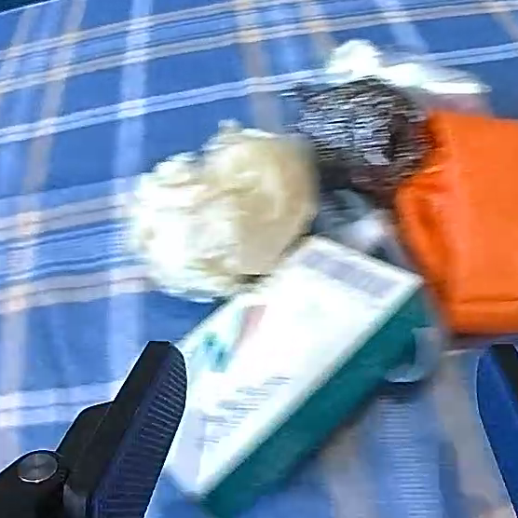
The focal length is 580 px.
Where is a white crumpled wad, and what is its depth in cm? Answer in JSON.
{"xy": [224, 210], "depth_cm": 16.9}
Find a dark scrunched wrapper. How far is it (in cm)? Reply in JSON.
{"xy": [360, 130], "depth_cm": 19.8}
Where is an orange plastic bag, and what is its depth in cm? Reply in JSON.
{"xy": [504, 242], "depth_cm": 18.0}
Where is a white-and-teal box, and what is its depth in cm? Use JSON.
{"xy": [290, 373], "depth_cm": 14.8}
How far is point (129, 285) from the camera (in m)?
0.203
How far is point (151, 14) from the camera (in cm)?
33.2
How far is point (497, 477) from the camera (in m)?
0.156
